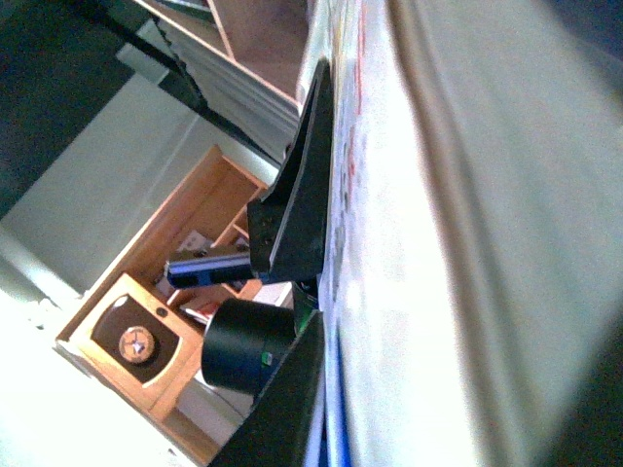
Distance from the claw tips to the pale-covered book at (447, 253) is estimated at 45 millimeters.
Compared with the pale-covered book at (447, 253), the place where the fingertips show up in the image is lower.
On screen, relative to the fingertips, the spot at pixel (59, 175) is higher.
